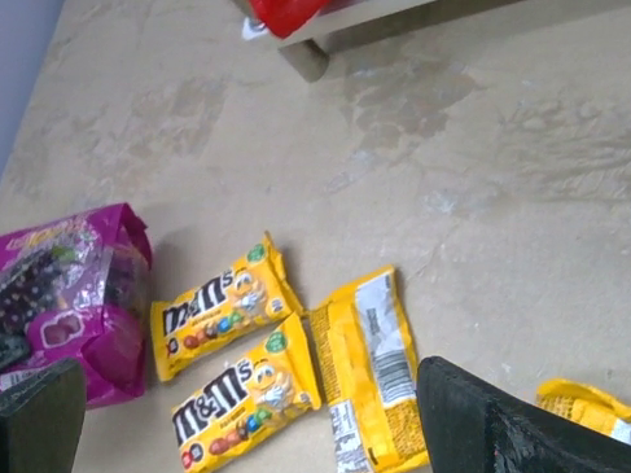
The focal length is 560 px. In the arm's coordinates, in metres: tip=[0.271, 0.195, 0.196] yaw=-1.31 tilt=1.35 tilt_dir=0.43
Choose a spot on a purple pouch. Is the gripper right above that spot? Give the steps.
Purple pouch: pixel (57, 288)
Spot straight below the gripper: (482, 451)
Gap right in the picture ≈ -0.253 m
Gap up in the picture ≈ 0.130 m
Picture right, in the arm's axes = (cos(yaw), sin(yaw)) = (cos(-1.31), sin(-1.31)) = (0.258, -0.966)
Picture up, in the arm's axes = (-sin(yaw), cos(yaw)) = (0.966, 0.258)
Move = gap right × picture right + gap up × picture up = -0.253 × (0.258, -0.966) + 0.130 × (0.966, 0.258) = (0.060, 0.278) m
New position = tip + move = (0.271, 0.195) + (0.060, 0.278) = (0.331, 0.473) m
Distance to move = √(0.060² + 0.278²) = 0.284 m
Lined up (within 0.02 m)? 0.284 ≥ 0.02, so no
